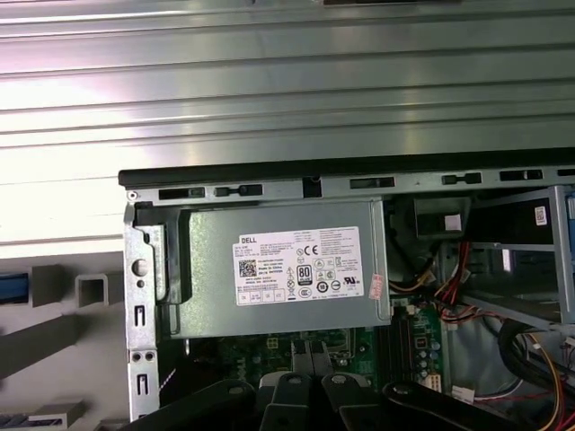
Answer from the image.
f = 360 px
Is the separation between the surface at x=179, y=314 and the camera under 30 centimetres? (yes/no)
Yes

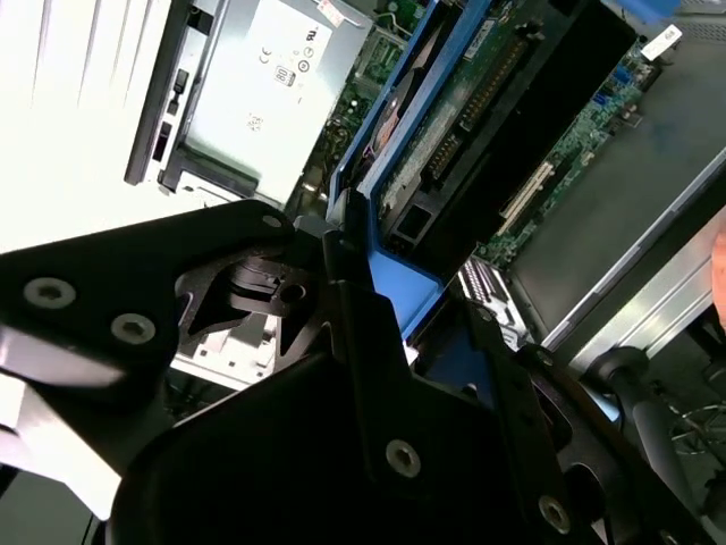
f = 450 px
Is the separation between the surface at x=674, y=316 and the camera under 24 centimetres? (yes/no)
No

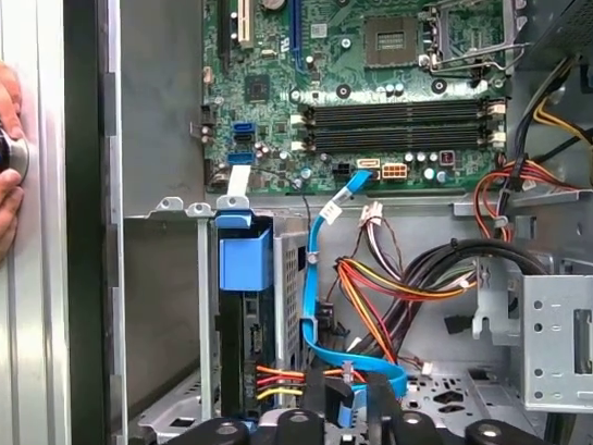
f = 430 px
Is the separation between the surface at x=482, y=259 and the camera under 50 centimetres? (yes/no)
Yes

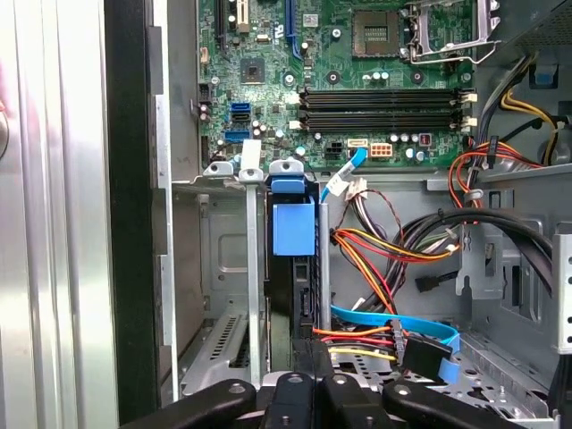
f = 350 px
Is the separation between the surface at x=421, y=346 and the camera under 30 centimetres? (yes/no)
Yes

